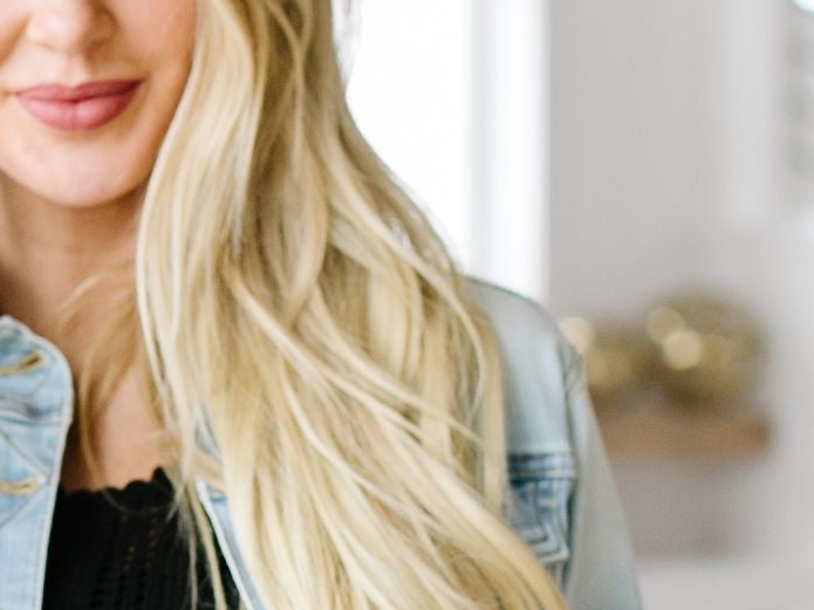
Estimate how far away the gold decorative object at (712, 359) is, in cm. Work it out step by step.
Opposite edges: (646, 341), (766, 341)
True span: about 27.1 cm
Apparent span = 766 - 646 = 120 px
Focal length: about 3100 px
Distance from the camera = focal length * true span / apparent span = 3100 * 27.1 / 120 = 700.1 cm
